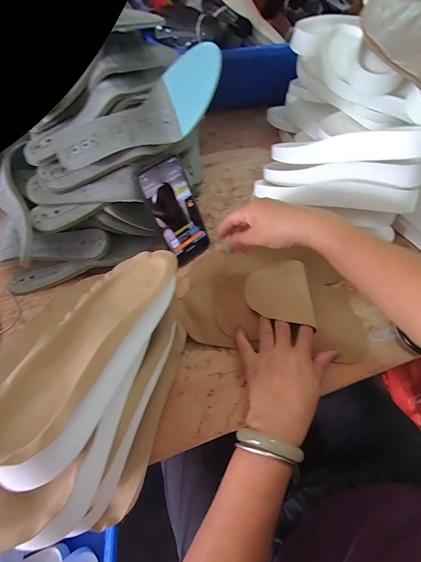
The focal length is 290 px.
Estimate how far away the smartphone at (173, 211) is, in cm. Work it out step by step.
Opposite edges: (153, 165), (195, 257)
Physical size parallel to the image plane ~ 15.7 cm
Size in the image = sqrt((195 - 153)**2 + (257 - 165)**2) = 101 px
Distance = focal length * physical size / size in the image = 290 * 15.7 / 101 = 45.1 cm
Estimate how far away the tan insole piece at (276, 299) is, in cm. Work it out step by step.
Opposite edges: (244, 294), (310, 295)
Physical size parallel to the image plane ~ 9.7 cm
Size in the image = sqrt((310 - 244)**2 + (295 - 294)**2) = 66 px
Distance = focal length * physical size / size in the image = 290 * 9.7 / 66 = 42.6 cm
